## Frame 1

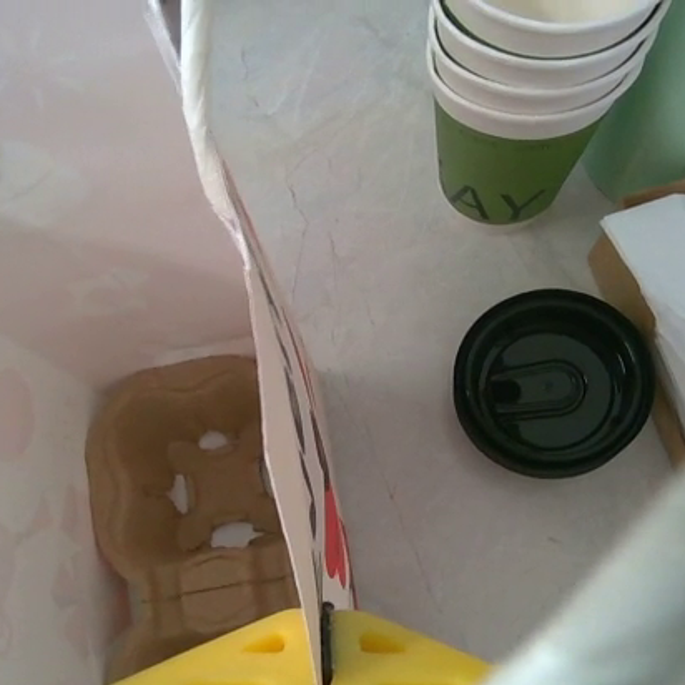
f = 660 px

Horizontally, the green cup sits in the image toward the right.
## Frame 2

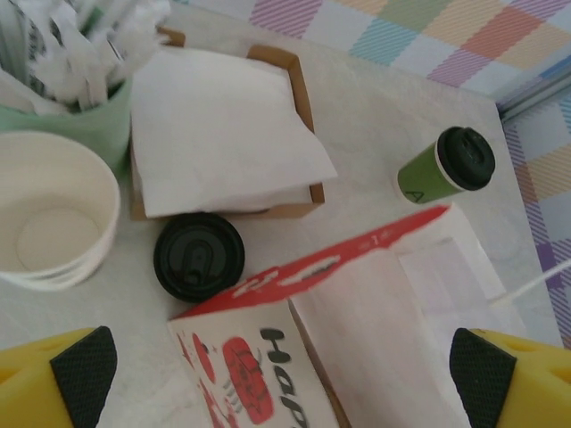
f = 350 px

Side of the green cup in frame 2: right.
